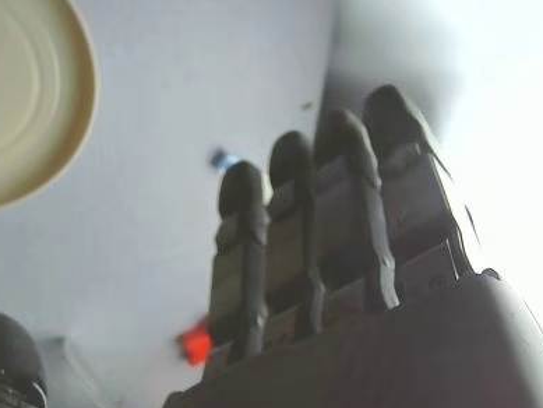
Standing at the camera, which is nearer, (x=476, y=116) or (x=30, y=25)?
(x=30, y=25)

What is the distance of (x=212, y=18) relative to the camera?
0.992ft

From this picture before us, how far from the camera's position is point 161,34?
28.8cm

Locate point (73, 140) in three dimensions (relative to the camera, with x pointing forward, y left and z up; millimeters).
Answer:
(272, 115, 36)

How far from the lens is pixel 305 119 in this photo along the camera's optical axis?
38.6 centimetres

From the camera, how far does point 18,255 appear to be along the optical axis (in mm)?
298

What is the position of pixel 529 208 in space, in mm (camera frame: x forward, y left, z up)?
(318, -175, -4)

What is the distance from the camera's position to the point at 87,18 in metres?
0.26

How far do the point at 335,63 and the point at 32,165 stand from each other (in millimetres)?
231

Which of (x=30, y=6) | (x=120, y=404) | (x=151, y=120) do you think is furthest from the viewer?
(x=120, y=404)

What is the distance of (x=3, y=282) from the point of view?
0.986 feet

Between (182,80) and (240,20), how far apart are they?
54 mm

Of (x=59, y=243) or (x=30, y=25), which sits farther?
(x=59, y=243)

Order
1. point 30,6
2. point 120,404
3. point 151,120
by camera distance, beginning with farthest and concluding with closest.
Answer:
point 120,404, point 151,120, point 30,6

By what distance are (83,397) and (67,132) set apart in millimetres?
252

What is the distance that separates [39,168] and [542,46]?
29.4cm

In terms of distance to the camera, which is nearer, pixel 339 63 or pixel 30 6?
pixel 30 6

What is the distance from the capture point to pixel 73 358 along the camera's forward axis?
363 millimetres

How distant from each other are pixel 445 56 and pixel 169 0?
17.6cm

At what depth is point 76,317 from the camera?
346 millimetres

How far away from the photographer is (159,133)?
1.037ft

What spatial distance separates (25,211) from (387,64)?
26.5cm

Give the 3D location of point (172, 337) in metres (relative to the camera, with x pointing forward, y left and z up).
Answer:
(0.417, 0.093, -0.125)
